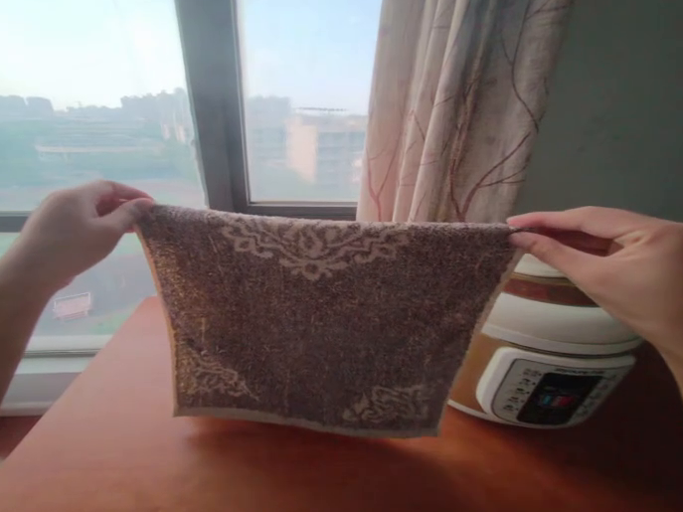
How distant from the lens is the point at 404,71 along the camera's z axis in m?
0.55

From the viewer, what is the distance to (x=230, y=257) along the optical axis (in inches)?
11.15

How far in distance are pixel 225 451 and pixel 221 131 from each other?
679mm

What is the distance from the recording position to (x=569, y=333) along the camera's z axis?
12.50 inches

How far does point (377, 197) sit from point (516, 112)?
0.30m

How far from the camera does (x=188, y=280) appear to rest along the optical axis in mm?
303

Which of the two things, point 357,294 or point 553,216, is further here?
point 357,294

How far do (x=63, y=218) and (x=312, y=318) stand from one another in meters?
0.23

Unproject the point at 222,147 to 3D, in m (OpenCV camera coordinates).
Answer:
(-0.246, -0.297, 0.611)

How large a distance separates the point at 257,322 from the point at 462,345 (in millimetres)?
199

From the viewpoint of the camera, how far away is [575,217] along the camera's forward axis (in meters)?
0.22

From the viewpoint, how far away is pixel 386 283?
0.939ft

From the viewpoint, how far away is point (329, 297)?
300mm

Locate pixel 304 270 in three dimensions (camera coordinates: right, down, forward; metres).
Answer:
(-0.035, 0.017, 0.284)

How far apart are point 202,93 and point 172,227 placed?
0.47 meters

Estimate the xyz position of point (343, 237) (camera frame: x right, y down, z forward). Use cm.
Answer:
(0.1, -2.1, 25.8)

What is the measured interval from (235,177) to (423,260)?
0.55 metres

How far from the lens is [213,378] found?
0.38 metres

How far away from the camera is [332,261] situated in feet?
0.91
